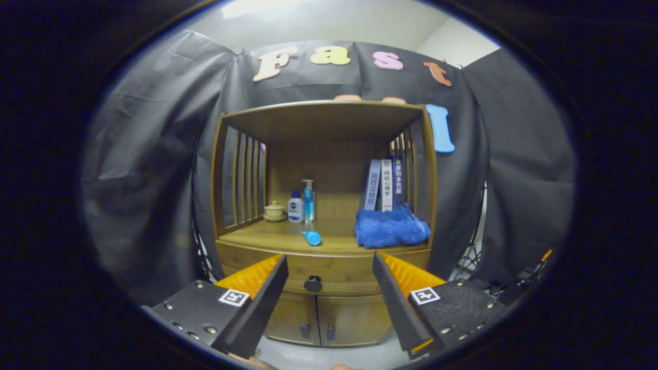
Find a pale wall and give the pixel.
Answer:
(329,23)

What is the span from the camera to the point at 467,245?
2.516 ft

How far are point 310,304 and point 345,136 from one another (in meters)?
0.661

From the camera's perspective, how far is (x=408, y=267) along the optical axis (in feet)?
0.356

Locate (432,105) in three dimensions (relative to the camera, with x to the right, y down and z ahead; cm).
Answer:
(53.8, -54.1, 68.4)

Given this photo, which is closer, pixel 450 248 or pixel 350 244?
pixel 350 244

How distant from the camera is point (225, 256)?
351 millimetres

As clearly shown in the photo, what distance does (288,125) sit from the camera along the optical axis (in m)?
0.495

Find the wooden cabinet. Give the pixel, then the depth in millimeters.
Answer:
(324, 226), 575 millimeters

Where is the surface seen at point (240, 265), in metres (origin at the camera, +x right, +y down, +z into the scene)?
(-0.240, 0.219, 0.348)

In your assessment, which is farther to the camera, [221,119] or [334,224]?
[334,224]

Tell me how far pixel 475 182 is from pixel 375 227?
80.1cm

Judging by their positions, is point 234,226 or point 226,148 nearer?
point 234,226

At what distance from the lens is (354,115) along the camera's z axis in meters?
0.426

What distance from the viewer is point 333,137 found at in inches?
25.32

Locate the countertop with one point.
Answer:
(267, 237)

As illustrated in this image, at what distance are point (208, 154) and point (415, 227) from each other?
93.2cm

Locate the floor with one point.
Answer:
[334,354]

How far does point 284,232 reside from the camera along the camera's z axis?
488 mm

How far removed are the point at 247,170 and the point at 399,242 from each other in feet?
2.264

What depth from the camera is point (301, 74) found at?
0.680m

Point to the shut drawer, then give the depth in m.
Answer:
[324,267], 0.335 m
